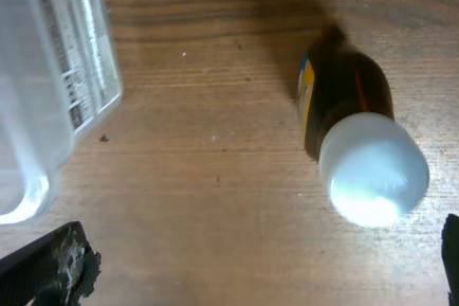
Input: Suppose a sheet of paper hides the photo's left half. Would most of the brown bottle near [349, 111] be hidden?
Output: no
Input: Stitching this image onto the right end of a panorama, would the container near [21, 64] sit nearer the stitch line than the far edge?
Output: yes
Input: Say someone nudges the brown bottle near [349, 111] straight away from the middle of the picture. Would it slide right or left?
Output: right
